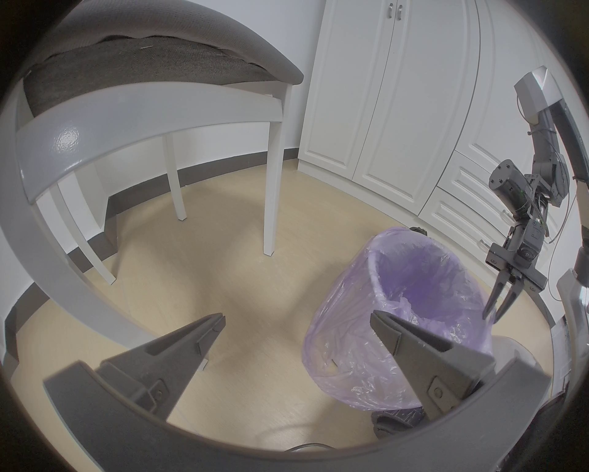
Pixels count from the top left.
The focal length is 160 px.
### Which is nearer in depth, pixel (x=209, y=336) or pixel (x=402, y=309)?
pixel (x=209, y=336)

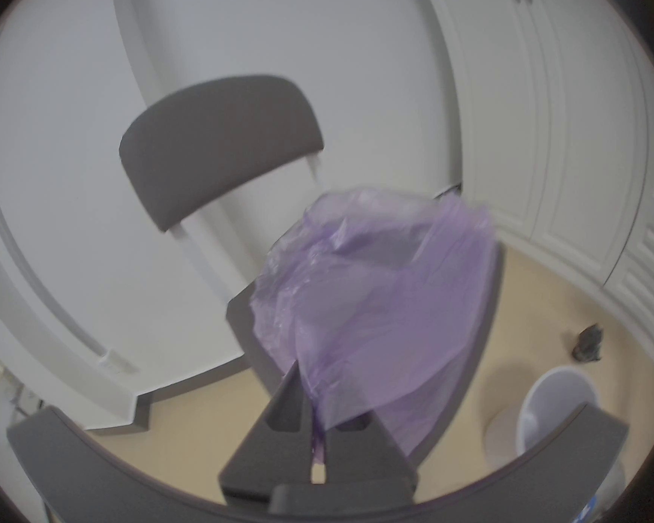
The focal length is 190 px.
### Which is nearer in depth, pixel (x=249, y=346) or pixel (x=254, y=161)?
pixel (x=249, y=346)

